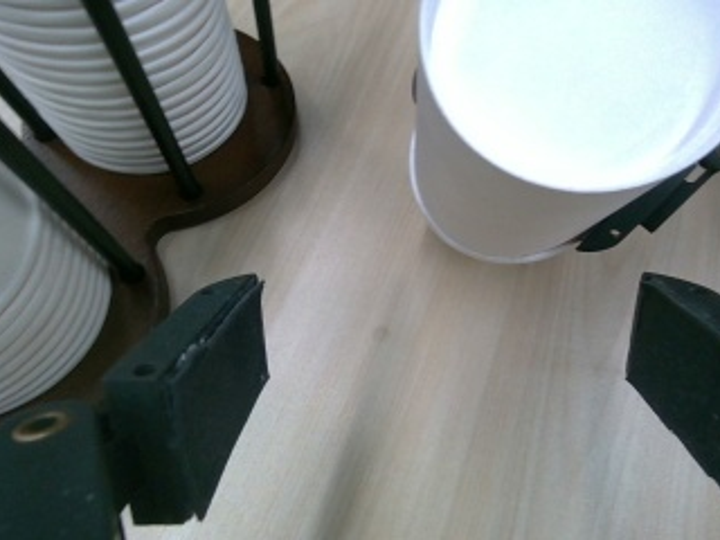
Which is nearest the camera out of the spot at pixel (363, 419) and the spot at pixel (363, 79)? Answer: the spot at pixel (363, 419)
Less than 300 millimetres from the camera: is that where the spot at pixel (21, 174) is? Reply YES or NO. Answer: YES
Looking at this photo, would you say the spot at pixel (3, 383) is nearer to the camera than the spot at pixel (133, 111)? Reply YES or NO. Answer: YES
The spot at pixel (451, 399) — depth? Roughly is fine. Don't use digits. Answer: one hundred seventy-two millimetres
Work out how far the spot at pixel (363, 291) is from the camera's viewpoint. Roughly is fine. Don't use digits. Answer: one hundred eighty-nine millimetres
